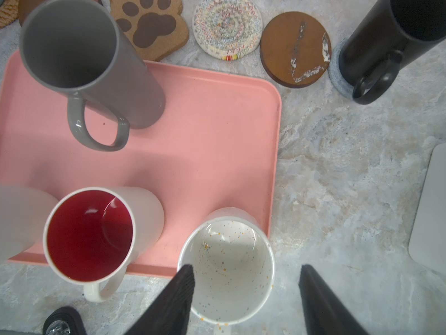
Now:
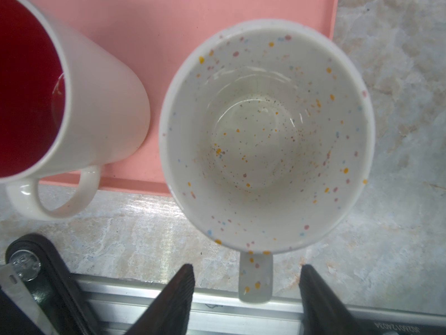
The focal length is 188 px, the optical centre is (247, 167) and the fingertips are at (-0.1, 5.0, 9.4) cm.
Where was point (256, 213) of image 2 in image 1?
[225, 296]
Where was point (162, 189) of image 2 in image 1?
[166, 273]
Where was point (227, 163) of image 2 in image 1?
[211, 254]
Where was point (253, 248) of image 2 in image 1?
[219, 321]
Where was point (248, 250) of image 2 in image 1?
[217, 323]
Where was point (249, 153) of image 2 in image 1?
[226, 248]
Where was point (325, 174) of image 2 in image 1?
[262, 274]
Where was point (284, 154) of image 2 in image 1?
[248, 248]
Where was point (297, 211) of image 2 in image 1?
[247, 296]
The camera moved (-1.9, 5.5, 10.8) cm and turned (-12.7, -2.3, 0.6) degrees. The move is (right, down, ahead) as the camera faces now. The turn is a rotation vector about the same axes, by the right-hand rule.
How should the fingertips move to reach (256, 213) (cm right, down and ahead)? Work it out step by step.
Match in image 1: (225, 296)
Lens distortion: small, but non-square pixels can throw off triangulation
Depth ≈ 11.5 cm
Right of the camera ≈ 0.6 cm
Down from the camera ≈ 2.6 cm
From the fingertips = (right, down, depth) − fingertips = (0.6, 2.6, 11.5) − (-0.1, 5.0, 9.4) = (0.7, -2.4, 2.1) cm
Between the fingers? no
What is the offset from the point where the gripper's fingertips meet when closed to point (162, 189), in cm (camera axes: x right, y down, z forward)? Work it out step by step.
Match in image 1: (166, 273)
Lens distortion: small, but non-square pixels can throw off triangulation
Depth ≈ 17.0 cm
Right of the camera = (x − centre x) × depth / focal length = (162 − 247) × 17.0 / 188 = -7.7 cm
Down from the camera = (y − centre y) × depth / focal length = (189 − 167) × 17.0 / 188 = 2.0 cm
From the fingertips = (right, down, depth) − fingertips = (-7.7, 2.0, 17.0) − (-0.1, 5.0, 9.4) = (-7.6, -3.0, 7.6) cm
Between the fingers? no
